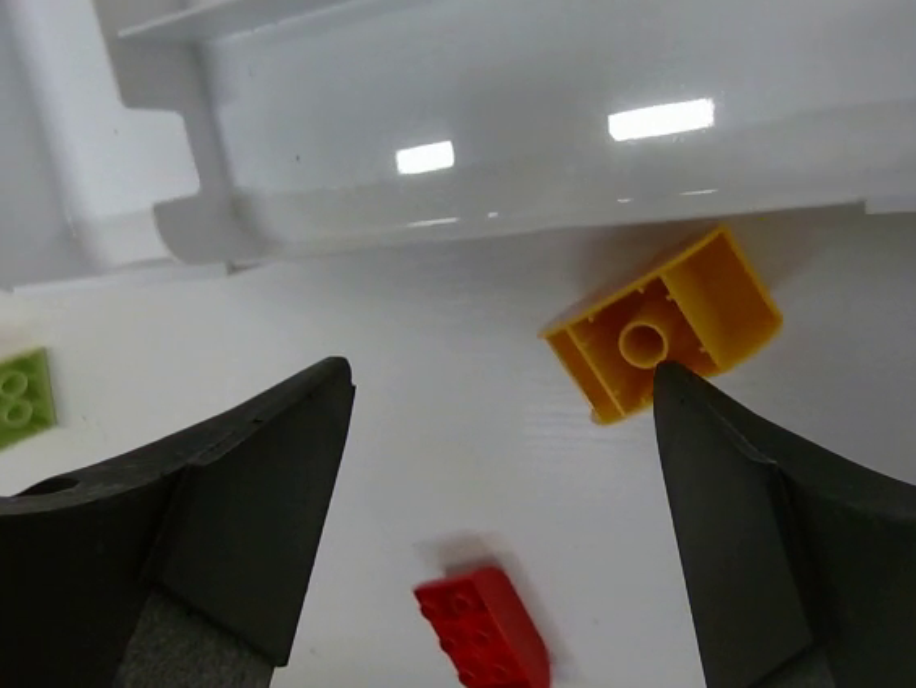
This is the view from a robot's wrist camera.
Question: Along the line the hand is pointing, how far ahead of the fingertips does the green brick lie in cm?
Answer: 8.5 cm

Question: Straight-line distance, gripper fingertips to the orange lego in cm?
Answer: 5.3 cm

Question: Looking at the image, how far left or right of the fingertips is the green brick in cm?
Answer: left 25.3 cm

